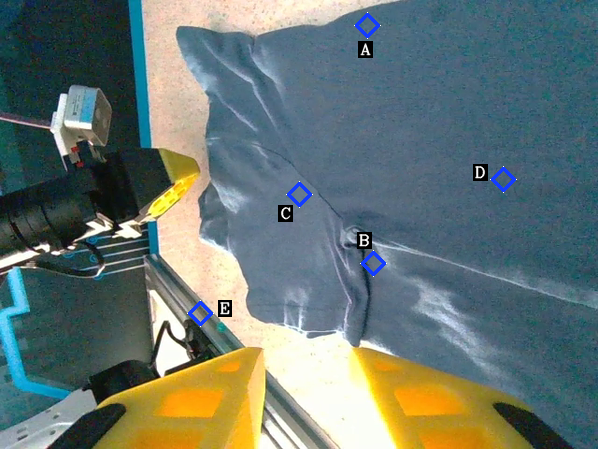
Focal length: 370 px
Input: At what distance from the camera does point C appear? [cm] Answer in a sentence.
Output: It's about 29.3 cm away.
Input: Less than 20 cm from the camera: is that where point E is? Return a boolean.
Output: false
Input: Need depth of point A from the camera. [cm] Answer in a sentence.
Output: Point A sits about 21.6 cm away.
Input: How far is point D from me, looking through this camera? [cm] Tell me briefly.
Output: Estimated at 17.2 cm.
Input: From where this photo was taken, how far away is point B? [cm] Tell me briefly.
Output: Close to 24.8 cm.
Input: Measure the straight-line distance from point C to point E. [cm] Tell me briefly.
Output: Best guess: 30.2 cm.
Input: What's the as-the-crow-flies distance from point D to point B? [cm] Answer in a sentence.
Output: The distance is about 10.1 cm.
